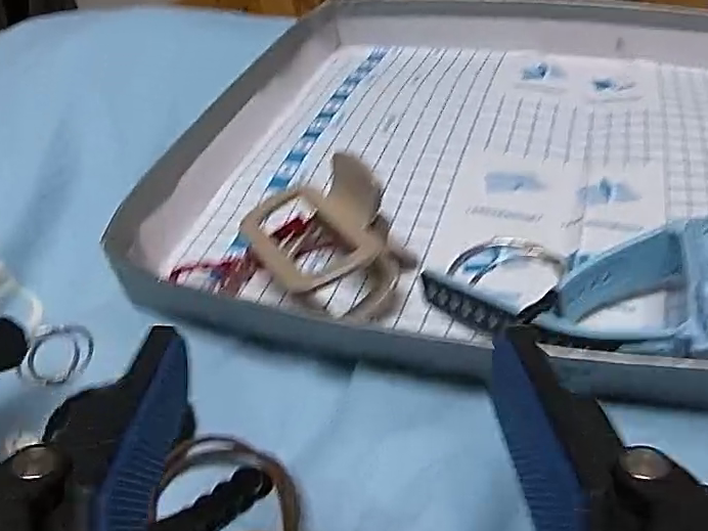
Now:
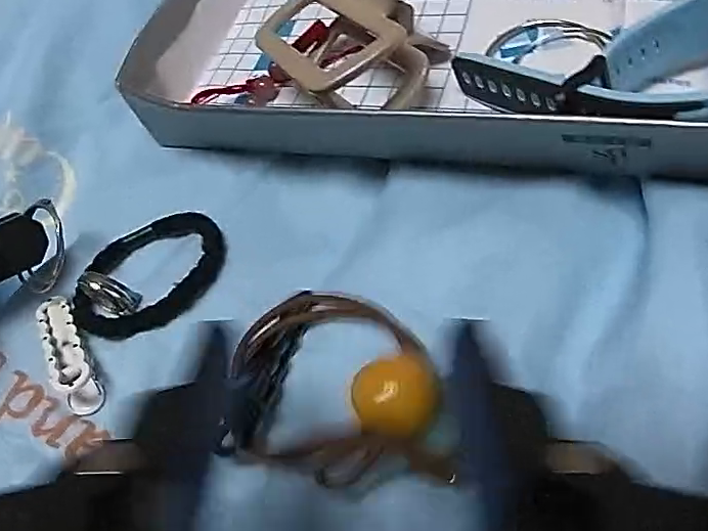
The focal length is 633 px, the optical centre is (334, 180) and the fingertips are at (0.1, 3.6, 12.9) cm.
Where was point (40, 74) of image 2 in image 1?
[25, 213]
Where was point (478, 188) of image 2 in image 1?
[434, 393]
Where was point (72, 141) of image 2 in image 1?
[47, 284]
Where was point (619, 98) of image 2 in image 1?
[568, 330]
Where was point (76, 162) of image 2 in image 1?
[47, 304]
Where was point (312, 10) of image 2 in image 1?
[294, 206]
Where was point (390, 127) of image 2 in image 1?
[359, 334]
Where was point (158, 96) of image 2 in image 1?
[137, 261]
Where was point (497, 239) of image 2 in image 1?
[449, 443]
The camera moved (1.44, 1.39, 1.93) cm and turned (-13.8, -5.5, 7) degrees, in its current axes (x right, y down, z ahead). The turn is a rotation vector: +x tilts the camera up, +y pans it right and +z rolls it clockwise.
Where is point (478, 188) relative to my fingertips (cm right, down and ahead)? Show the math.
Same point in image 1: (434, 393)
Lens distortion: too large to triangulate
Depth ≈ 17.7 cm
Right of the camera = (x - centre x) * depth / focal length = (478 - 334) * 17.7 / 633 = 4.0 cm
Down from the camera = (y - centre y) * depth / focal length = (188 - 180) * 17.7 / 633 = 0.2 cm
Offset = (right, down, depth) - fingertips = (4.0, 0.2, 17.7) - (0.1, 3.6, 12.9) = (3.9, -3.4, 4.8) cm
Would closing now pinch that exact spot? no
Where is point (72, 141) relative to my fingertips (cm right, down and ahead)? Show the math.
Same point in image 1: (47, 284)
Lens distortion: too large to triangulate
Depth ≈ 26.7 cm
Right of the camera ≈ -11.8 cm
Down from the camera ≈ -1.7 cm
Offset = (right, down, depth) - fingertips = (-11.8, -1.7, 26.7) - (0.1, 3.6, 12.9) = (-11.9, -5.3, 13.8) cm
Would closing now pinch that exact spot? no
